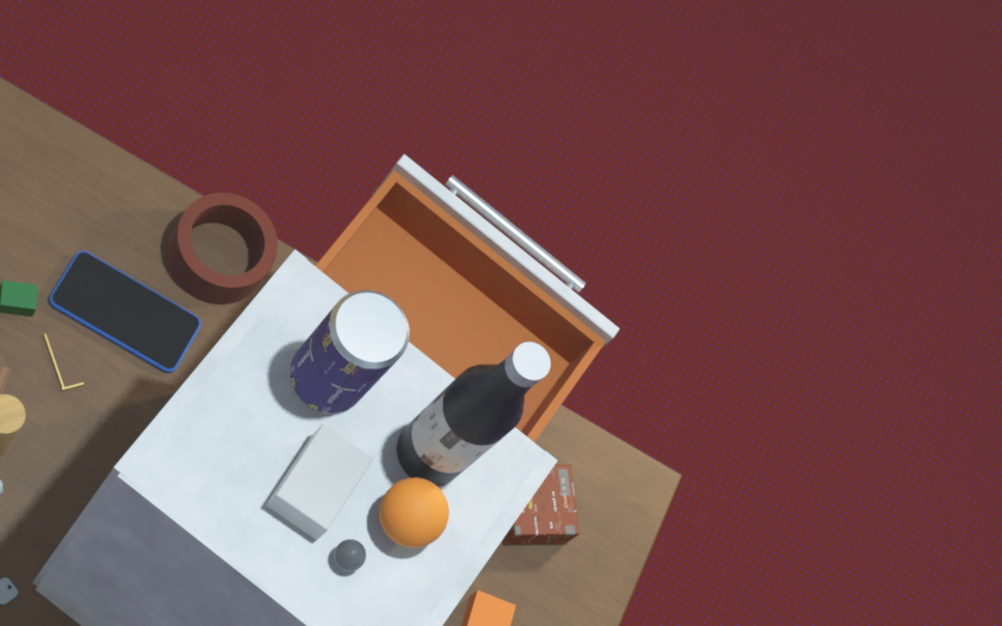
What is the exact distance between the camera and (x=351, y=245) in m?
2.022

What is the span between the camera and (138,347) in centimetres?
221.1

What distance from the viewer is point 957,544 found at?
11.664 ft

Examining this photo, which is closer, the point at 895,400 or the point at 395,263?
the point at 395,263

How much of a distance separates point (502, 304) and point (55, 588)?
487mm

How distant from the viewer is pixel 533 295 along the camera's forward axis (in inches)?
79.04

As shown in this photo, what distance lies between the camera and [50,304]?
2.201 meters

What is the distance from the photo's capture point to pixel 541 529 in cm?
226.7

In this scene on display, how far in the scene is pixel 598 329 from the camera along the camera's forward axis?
2.006 meters

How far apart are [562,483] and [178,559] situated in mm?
560

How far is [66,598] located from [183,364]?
281 millimetres

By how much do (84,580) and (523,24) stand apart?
5.900ft

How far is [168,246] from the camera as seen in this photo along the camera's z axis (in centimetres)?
226.1

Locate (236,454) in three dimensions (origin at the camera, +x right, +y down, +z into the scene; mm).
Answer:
(-214, 114, 1819)

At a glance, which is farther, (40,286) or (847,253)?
(847,253)

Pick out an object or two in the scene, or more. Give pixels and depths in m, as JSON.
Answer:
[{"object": "phone", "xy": [124, 311], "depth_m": 2.219}, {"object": "can", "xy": [349, 351], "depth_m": 1.751}]

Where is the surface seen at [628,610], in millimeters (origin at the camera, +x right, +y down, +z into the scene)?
(187, 438, 3307)

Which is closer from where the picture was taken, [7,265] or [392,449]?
[392,449]
